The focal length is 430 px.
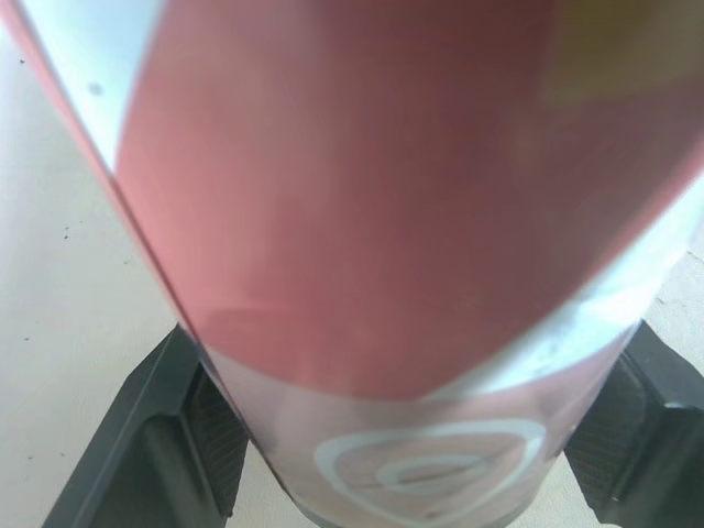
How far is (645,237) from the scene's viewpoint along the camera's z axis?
0.051m

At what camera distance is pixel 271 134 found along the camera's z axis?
0.044 meters

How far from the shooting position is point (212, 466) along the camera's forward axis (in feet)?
0.217

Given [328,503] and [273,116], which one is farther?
[328,503]

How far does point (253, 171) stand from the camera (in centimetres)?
4.6

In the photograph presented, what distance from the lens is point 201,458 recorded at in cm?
6.4

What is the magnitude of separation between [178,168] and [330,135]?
0.059ft

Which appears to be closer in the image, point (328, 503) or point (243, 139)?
point (243, 139)

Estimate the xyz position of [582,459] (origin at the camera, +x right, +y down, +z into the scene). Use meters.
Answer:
(0.037, 0.032, 0.070)

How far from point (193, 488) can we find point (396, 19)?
68 millimetres

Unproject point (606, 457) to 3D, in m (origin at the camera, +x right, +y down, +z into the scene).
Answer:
(0.039, 0.029, 0.065)

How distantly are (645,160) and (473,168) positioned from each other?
19 mm

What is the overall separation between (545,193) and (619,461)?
0.044m

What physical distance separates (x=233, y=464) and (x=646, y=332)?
0.227ft

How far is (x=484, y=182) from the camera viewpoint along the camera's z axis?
0.148 ft

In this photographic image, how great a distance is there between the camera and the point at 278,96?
0.042 m

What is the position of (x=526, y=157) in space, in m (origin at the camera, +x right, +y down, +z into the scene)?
(0.018, -0.011, 0.044)

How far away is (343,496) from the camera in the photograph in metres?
0.063

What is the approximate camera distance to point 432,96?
4.1cm

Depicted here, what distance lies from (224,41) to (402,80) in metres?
0.017

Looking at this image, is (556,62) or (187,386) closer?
(556,62)
